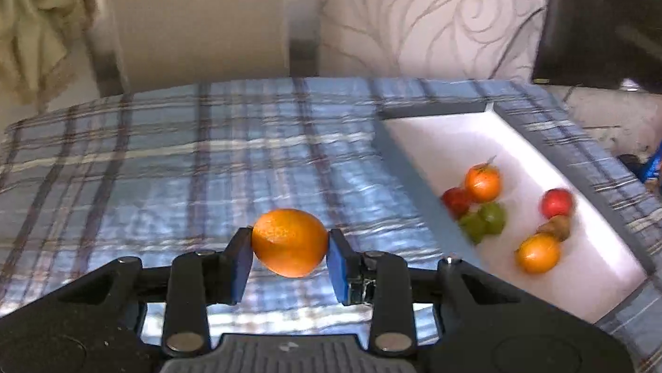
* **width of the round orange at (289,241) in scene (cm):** 3.2
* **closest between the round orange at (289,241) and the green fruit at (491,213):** round orange
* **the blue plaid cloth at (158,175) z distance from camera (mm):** 356
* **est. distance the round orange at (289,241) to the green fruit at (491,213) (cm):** 20.9
